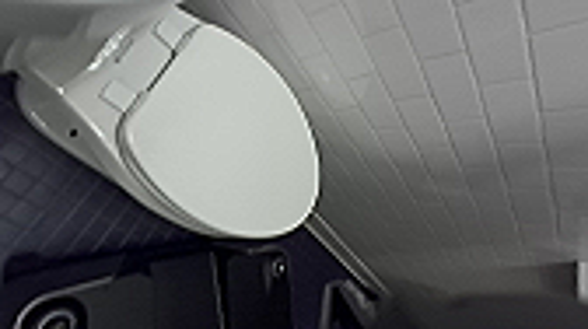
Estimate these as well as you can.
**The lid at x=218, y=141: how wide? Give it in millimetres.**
402 millimetres

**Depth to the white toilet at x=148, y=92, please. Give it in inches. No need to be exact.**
19 inches

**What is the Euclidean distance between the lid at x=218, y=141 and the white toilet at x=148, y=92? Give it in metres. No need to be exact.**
0.14 metres

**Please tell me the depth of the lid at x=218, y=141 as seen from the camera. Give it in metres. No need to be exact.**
0.56 metres

